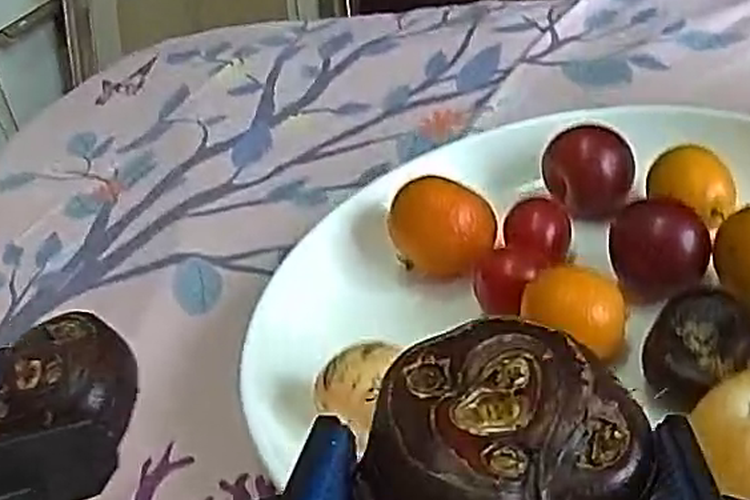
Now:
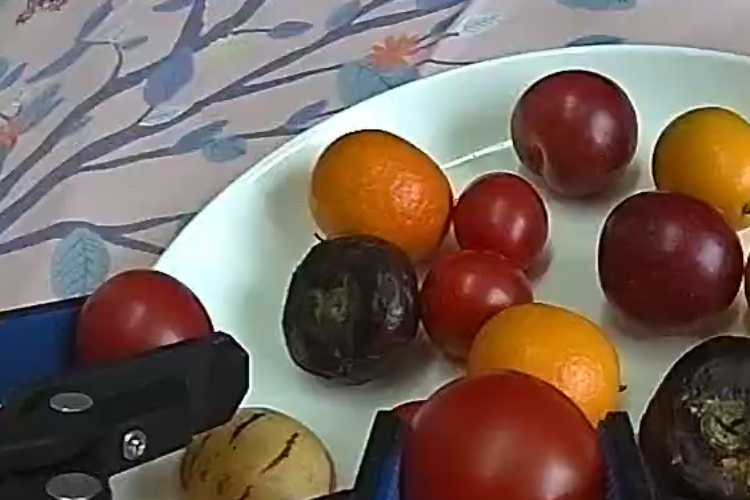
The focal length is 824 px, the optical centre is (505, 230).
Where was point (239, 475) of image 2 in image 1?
[366, 376]
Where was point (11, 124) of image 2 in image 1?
[110, 184]
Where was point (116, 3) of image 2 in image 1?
[192, 88]
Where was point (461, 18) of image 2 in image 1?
[494, 96]
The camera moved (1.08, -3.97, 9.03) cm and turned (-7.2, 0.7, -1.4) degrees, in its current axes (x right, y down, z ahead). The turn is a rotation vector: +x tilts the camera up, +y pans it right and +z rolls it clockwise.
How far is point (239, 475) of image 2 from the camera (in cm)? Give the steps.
Match in image 1: (366, 376)
Lens distortion: too large to triangulate
Depth by eye ≈ 16.5 cm
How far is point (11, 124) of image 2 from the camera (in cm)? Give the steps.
Match in image 1: (110, 184)
Lens distortion: too large to triangulate
Depth by eye ≈ 40.4 cm
